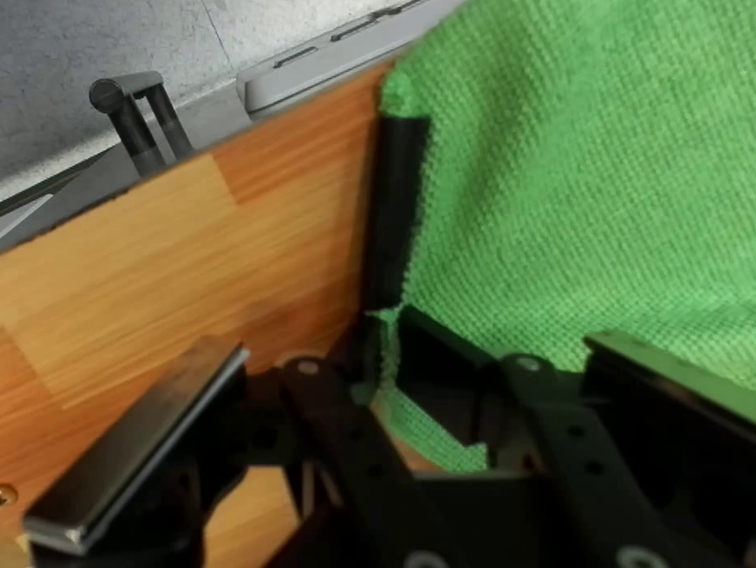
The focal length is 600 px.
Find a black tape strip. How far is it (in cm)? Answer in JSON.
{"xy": [396, 209], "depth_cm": 15.5}
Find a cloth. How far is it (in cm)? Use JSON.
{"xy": [624, 185], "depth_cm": 15.5}
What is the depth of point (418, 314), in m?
0.156
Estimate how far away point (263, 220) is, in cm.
16.9
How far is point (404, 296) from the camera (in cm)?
16.7
